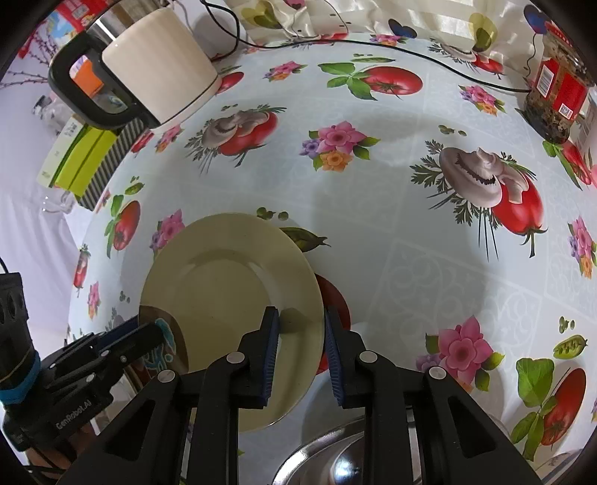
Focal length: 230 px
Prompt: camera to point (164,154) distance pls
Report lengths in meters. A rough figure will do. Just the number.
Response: 0.24

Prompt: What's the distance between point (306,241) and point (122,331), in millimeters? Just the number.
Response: 163

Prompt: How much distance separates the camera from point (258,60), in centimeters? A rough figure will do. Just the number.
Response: 27

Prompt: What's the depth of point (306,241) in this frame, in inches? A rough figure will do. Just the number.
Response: 6

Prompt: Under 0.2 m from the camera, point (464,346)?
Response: yes

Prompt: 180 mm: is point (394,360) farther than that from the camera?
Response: no

